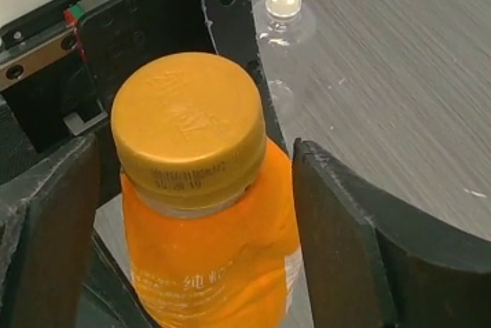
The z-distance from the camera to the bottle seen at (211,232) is 14 centimeters.
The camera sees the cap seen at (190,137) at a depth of 12 centimeters.
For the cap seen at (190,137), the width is 3 centimeters.
